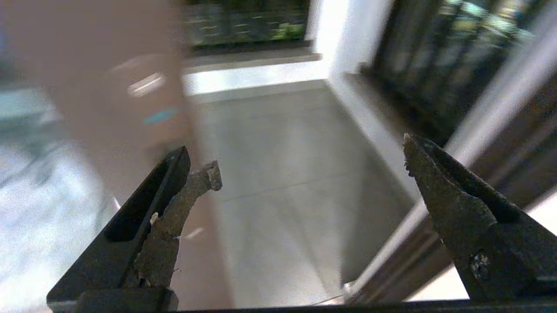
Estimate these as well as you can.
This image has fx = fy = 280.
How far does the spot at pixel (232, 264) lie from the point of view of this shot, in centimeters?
Around 121.4 cm.
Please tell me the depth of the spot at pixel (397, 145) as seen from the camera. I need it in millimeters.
The camera is 1470 mm from the spot at pixel (397, 145).
